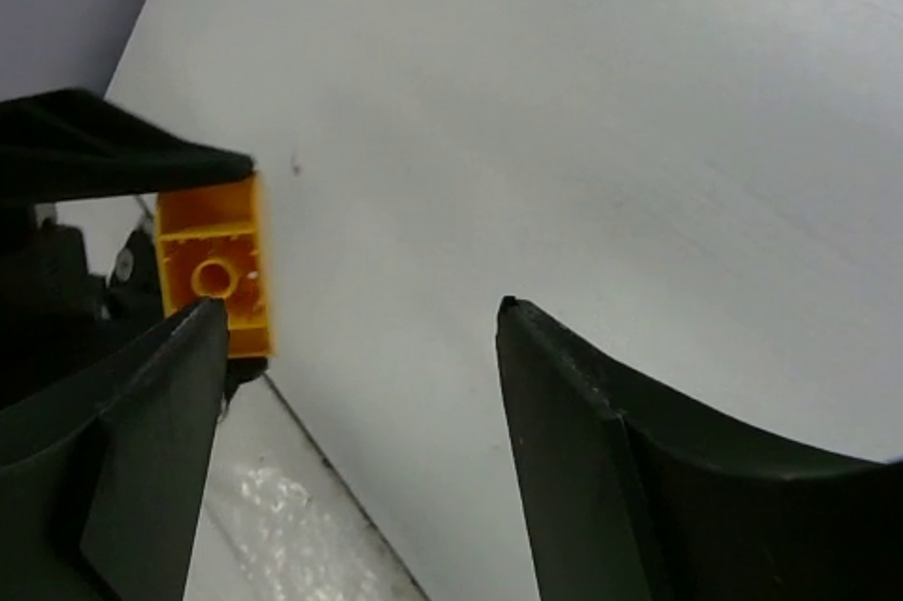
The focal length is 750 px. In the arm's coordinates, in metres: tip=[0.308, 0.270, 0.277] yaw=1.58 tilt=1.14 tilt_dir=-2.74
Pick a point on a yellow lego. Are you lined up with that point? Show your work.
Yellow lego: at (213, 268)
Going straight down, the gripper lands at: (730, 311)
Error right in the picture ≈ -0.086 m
Error up in the picture ≈ 0.014 m
Picture right, in the arm's axes = (cos(yaw), sin(yaw)) = (cos(1.58), sin(1.58)) = (-0.009, 1.000)
Picture up, in the arm's axes = (-sin(yaw), cos(yaw)) = (-1.000, -0.009)
Move = error right × picture right + error up × picture up = -0.086 × (-0.009, 1.000) + 0.014 × (-1.000, -0.009) = (-0.013, -0.086) m
Goal = tip + move = (0.308, 0.270) + (-0.013, -0.086) = (0.295, 0.184) m
Distance to move = √((-0.013)² + (-0.086)²) = 0.087 m
Lined up (within 0.02 m)? 0.087 ≥ 0.02, so no
